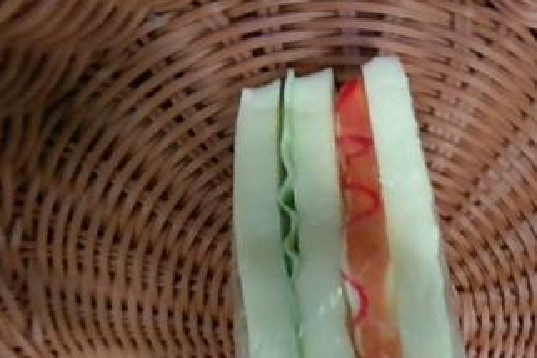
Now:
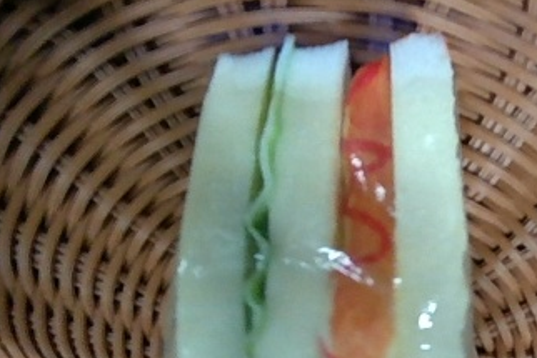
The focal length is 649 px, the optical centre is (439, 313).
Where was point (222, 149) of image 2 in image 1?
[254, 154]
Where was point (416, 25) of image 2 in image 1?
[376, 50]
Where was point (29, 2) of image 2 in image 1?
[99, 71]
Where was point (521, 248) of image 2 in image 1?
[477, 203]
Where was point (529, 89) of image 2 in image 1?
[464, 84]
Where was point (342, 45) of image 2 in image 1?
[328, 71]
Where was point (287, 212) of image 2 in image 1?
[306, 190]
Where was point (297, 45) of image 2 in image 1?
[296, 76]
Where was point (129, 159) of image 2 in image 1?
[178, 175]
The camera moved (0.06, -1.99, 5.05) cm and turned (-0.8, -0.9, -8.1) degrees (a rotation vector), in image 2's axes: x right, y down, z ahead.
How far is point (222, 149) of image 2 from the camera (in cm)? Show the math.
Same point in image 1: (254, 154)
Lens distortion: small
Without the rotation = (254, 154) rotated by (0.8, 0.9, 8.1) degrees = (289, 121)
Shift in x = 289 - 222 = 67 px
Pixels from centre = 289 - 439 = -150 px
Depth = (focal length × move right - pixels from centre × move ahead) / shift = (649 × 0.06 - (-150) × 5.05) / 67 = (38.94 - (-757.5)) / 67 = 796.44 / 67 = 11.9 cm
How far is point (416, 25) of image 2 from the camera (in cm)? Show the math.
Same point in image 1: (376, 50)
Lens distortion: small
Without the rotation = (376, 50) rotated by (0.8, 0.9, 8.1) degrees = (424, 34)
Shift in y = 34 - 25 = 9 px, too small to triangulate
Depth ≈ 13.5 cm
